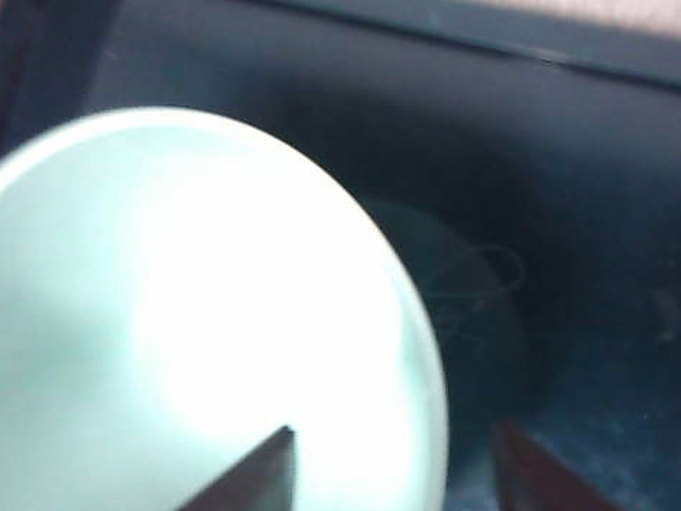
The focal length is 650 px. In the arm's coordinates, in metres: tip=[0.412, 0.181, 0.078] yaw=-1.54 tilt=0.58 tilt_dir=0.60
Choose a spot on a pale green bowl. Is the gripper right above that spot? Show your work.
Pale green bowl: pixel (156, 290)
Spot straight below the gripper: (404, 443)
Gap right in the image ≈ -0.072 m
Gap up in the image ≈ 0.033 m
Image right, in the arm's axes = (cos(yaw), sin(yaw)) = (cos(-1.54), sin(-1.54)) = (0.031, -1.000)
Image up, in the arm's axes = (-sin(yaw), cos(yaw)) = (1.000, 0.031)
Move = gap right * image right + gap up * image up = -0.072 * (0.031, -1.000) + 0.033 * (1.000, 0.031) = (0.031, 0.073) m
New position = tip + move = (0.412, 0.181) + (0.031, 0.073) = (0.443, 0.254) m
Distance to move = sqrt(0.031^2 + 0.073^2) = 0.079 m
Lined up (within 0.02 m)? 0.079 >= 0.02, so no
